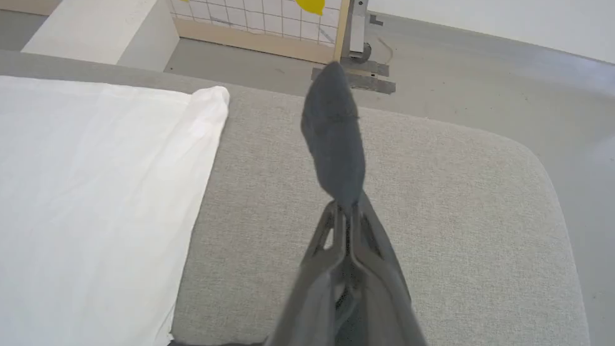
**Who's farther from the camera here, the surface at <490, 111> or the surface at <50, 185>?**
surface at <490, 111>

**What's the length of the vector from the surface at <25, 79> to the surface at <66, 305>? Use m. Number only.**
0.287

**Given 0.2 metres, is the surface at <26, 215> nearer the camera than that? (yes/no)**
No.

